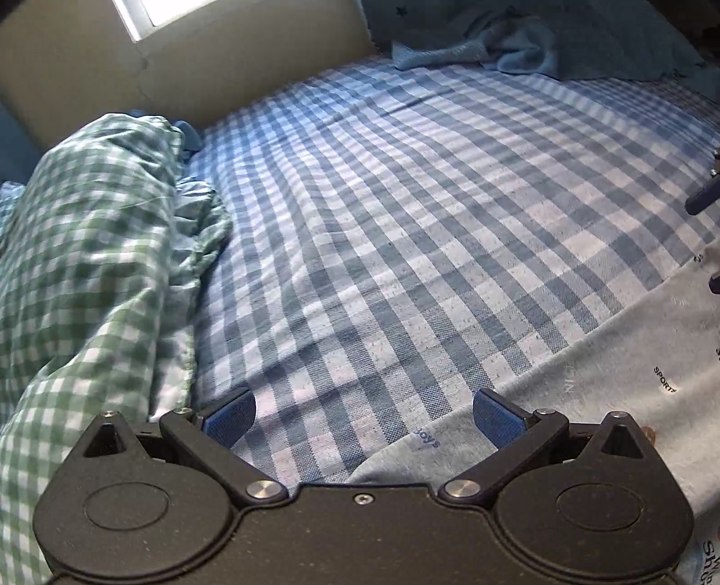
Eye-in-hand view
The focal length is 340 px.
Camera-to-blue blanket located at [518, 39] range? Reply in plain English.
Somewhere near 19.1 in.

Camera-to-surface at [461, 366] range? Reply in plain English.
Somewhere near 8.2 in.

Camera-to-surface at [130, 414] range? Reply in plain English.
Somewhere near 6.3 in.

Camera-to-pants located at [608, 360] range? Reply in plain English.
Somewhere near 7.1 in.

Camera-to-bunched green checked duvet located at [79, 269] range? Reply in plain English.
Somewhere near 7.3 in.

